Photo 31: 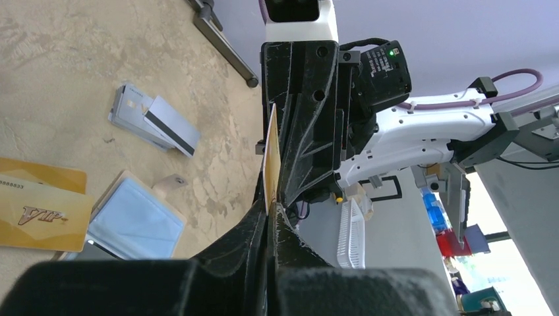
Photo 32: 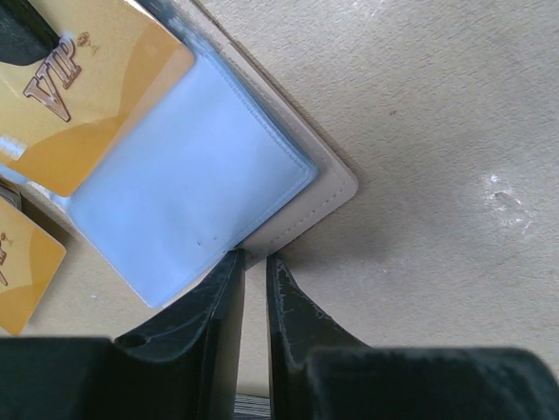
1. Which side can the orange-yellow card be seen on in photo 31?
left
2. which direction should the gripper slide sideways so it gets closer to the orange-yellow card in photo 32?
left
